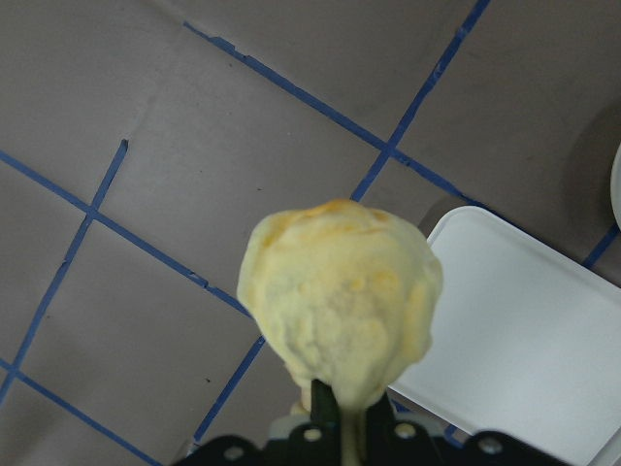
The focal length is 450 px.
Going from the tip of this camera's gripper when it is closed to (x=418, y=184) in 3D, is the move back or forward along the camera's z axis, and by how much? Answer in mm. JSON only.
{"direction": "forward", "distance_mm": 311}

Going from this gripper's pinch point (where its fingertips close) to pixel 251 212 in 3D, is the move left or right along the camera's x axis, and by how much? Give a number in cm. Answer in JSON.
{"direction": "left", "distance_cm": 7.9}

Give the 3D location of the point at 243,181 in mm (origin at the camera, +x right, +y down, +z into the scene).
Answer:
(-76, -57, 492)

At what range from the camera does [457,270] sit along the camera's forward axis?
48.1cm

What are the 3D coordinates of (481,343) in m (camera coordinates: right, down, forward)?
(0.185, 0.120, 0.492)

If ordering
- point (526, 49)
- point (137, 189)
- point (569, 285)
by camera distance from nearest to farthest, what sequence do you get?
point (526, 49) → point (569, 285) → point (137, 189)

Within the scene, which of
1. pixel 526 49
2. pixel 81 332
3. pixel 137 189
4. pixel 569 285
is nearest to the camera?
pixel 526 49

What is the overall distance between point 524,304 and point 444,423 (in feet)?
0.539

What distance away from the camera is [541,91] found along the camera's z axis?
1.444ft

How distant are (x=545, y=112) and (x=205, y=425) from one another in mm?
519

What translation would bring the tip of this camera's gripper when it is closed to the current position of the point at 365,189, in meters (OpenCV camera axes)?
(0.044, -0.103, 0.318)

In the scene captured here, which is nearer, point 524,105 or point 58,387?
point 524,105

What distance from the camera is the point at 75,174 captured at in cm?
51.4

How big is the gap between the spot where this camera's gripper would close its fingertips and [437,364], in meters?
0.376

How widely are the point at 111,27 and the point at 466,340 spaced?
50.9cm

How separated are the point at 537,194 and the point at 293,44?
0.291 m

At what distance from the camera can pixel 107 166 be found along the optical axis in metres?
0.507

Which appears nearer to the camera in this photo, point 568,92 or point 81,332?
point 568,92

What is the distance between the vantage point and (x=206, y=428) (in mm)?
555

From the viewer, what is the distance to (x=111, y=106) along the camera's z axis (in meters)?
0.494

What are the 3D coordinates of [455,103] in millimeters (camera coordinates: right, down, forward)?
(143, -130, 452)

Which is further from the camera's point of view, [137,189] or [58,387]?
[58,387]

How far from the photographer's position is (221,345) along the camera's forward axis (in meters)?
0.531

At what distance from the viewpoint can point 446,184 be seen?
1.533 feet

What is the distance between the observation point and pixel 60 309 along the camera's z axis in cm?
54.8

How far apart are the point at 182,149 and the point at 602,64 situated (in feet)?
1.408

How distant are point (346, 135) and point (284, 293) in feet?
1.143
